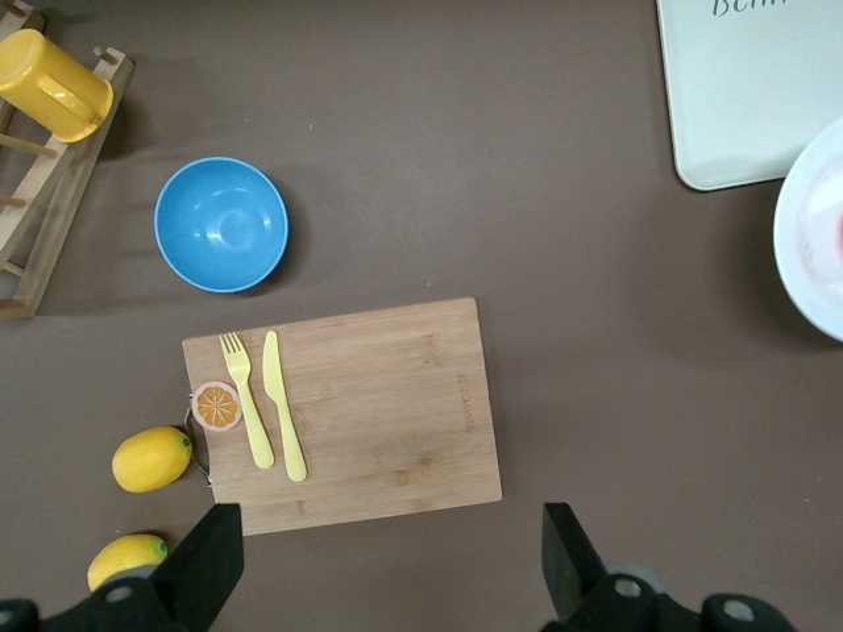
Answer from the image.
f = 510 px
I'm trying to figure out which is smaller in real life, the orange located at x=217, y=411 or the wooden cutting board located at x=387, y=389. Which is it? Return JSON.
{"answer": "orange"}
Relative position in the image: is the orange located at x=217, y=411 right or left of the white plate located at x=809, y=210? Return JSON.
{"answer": "left"}
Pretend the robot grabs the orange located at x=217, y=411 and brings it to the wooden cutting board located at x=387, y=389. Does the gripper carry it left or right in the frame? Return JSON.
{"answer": "right"}
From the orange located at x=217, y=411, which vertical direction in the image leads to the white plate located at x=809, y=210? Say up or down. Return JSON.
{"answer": "up"}
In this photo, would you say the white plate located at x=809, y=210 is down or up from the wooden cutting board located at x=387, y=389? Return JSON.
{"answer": "up"}
